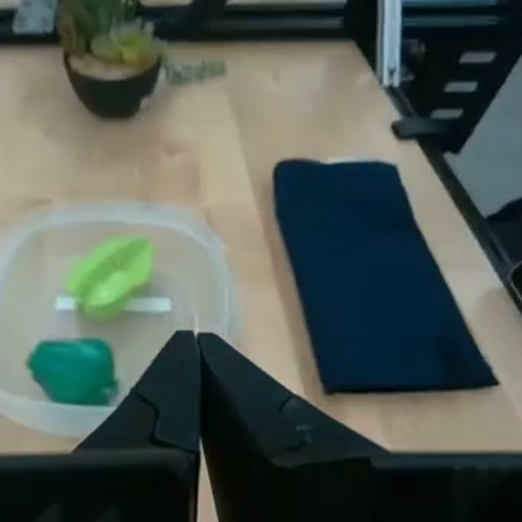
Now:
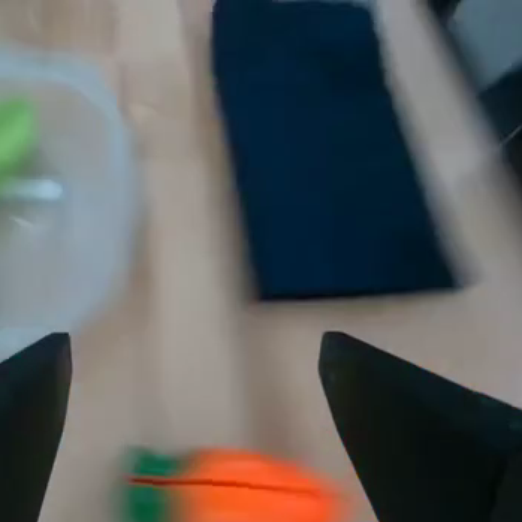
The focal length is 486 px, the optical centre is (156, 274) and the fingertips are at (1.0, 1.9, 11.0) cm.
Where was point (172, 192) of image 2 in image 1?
[255, 308]
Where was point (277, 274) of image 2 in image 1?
[342, 373]
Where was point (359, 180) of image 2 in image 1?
[401, 300]
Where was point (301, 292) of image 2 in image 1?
[362, 387]
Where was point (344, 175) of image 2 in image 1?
[389, 297]
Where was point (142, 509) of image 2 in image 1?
out of view
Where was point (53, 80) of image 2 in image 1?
[160, 221]
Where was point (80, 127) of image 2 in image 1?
[186, 258]
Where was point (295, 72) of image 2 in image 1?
[343, 217]
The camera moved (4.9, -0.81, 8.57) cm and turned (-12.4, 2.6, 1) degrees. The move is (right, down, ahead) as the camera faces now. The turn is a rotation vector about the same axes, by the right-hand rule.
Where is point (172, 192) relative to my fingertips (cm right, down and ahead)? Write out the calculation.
Match in image 1: (255, 308)
Lens distortion: small
Without the rotation = (255, 308) rotated by (12.4, -2.6, -1) degrees = (233, 201)
Disparity in x = 233 - 172 = 61 px
Pixels from centre = 233 - 156 = 77 px
Depth = (focal length * move right - pixels from centre * move ahead) / disparity = (486 * 4.9 - 77 * 8.57) / 61 = (2381.4 - 659.89) / 61 = 1721.51 / 61 = 28.2 cm
Right of the camera = (x - centre x) * depth / focal length = (172 - 156) * 28.2 / 486 = 0.9 cm
Down from the camera = (y - centre y) * depth / focal length = (192 - 274) * 28.2 / 486 = -4.8 cm
Offset = (right, down, depth) - fingertips = (0.9, -4.8, 28.2) - (1.0, 1.9, 11.0) = (-0.1, -6.7, 17.2) cm
Between the fingers? no
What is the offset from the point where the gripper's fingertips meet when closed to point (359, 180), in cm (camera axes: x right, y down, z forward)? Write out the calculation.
Match in image 1: (401, 300)
Lens distortion: small, but the point shifts too little to triangulate reliably
Depth ~ 27.8 cm
Right of the camera = (x - centre x) * depth / focal length = (359 - 156) * 27.8 / 486 = 11.6 cm
Down from the camera = (y - centre y) * depth / focal length = (180 - 274) * 27.8 / 486 = -5.4 cm
Offset = (right, down, depth) - fingertips = (11.6, -5.4, 27.8) - (1.0, 1.9, 11.0) = (10.6, -7.3, 16.8) cm
Between the fingers? no
